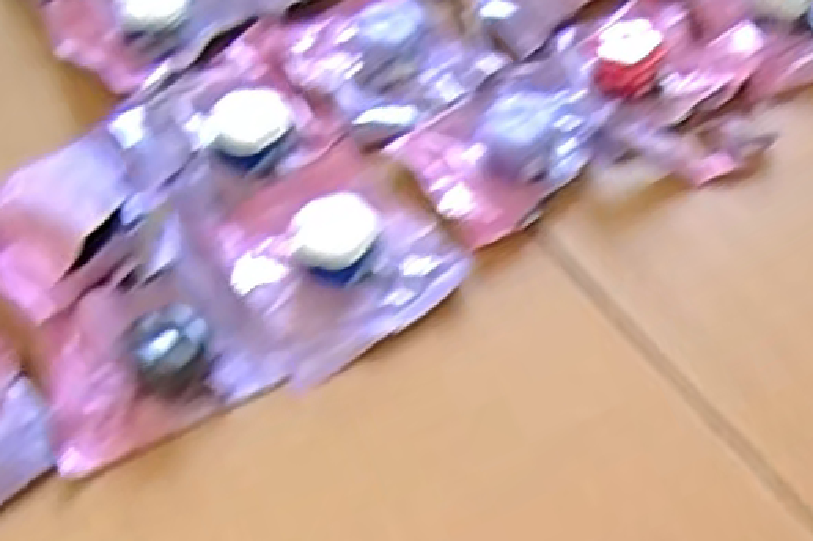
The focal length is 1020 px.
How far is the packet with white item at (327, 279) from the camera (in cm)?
43.2
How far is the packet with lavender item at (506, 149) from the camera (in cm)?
45.8
